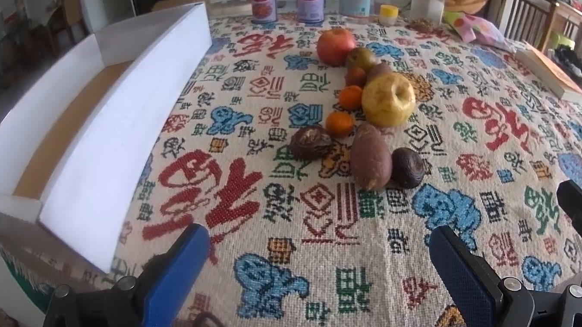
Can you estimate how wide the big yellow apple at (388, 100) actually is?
It's about 6.5 cm across.
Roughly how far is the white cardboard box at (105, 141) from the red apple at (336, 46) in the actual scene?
Straight line: 33.9 cm.
